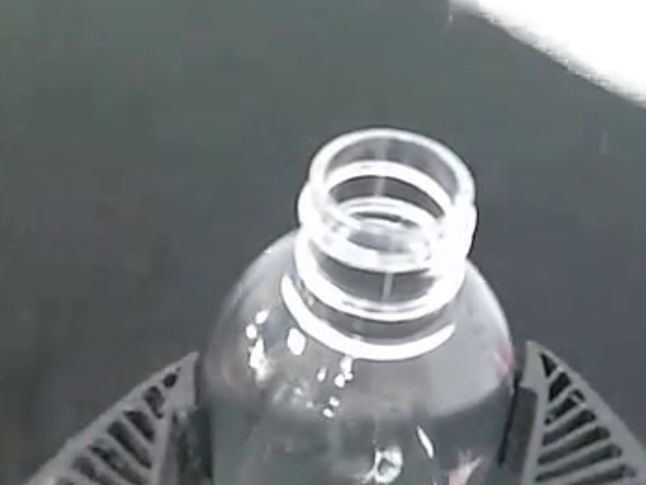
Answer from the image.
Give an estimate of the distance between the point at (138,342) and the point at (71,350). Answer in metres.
0.019 metres

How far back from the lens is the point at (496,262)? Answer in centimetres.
29.8 centimetres

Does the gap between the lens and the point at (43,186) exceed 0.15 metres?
Yes

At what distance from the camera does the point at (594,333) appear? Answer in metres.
0.276 metres

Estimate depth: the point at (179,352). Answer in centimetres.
25.3 centimetres

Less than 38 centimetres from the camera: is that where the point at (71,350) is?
Yes

